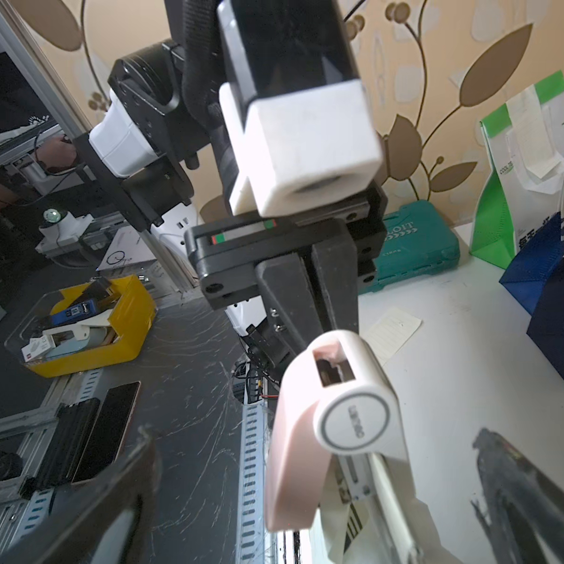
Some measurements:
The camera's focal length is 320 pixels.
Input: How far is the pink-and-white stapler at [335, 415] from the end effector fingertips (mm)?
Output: 16 millimetres
